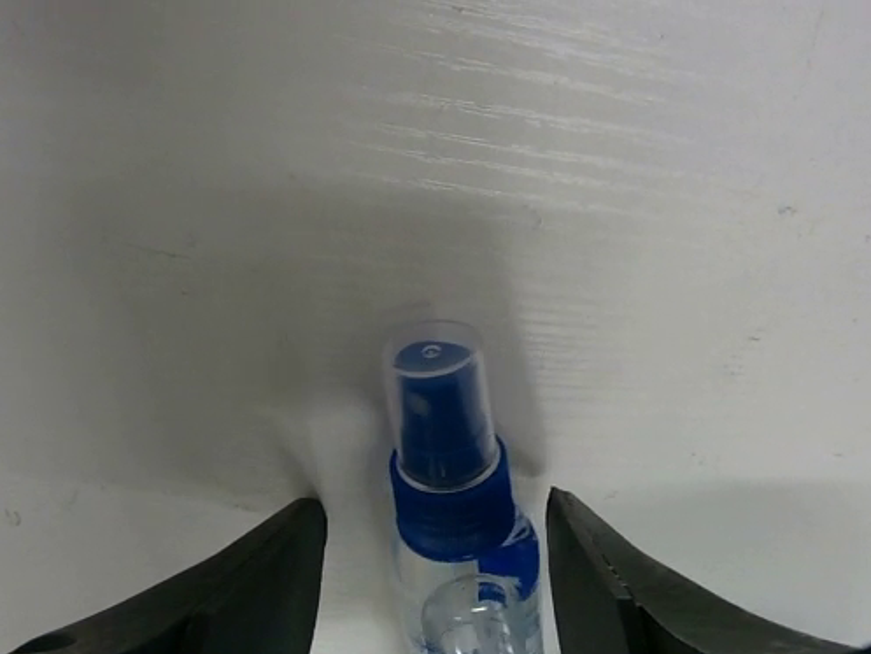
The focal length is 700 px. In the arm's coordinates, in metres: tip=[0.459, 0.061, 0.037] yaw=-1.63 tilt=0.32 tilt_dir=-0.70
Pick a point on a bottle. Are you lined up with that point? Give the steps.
Bottle: pixel (465, 549)
Going straight down, the gripper lands at: (434, 508)
Gap right in the picture ≈ 0.003 m
Gap up in the picture ≈ 0.003 m
Picture right, in the arm's axes = (cos(yaw), sin(yaw)) = (cos(-1.63), sin(-1.63)) = (-0.059, -0.998)
Picture up, in the arm's axes = (-sin(yaw), cos(yaw)) = (0.998, -0.059)
Move = gap right × picture right + gap up × picture up = 0.003 × (-0.059, -0.998) + 0.003 × (0.998, -0.059) = (0.003, -0.003) m
Target = tip + move = (0.459, 0.061) + (0.003, -0.003) = (0.462, 0.058) m
Length of the move = √(0.003² + (-0.003)²) = 0.004 m
Lined up (within 0.02 m)? 0.004 < 0.02, so yes
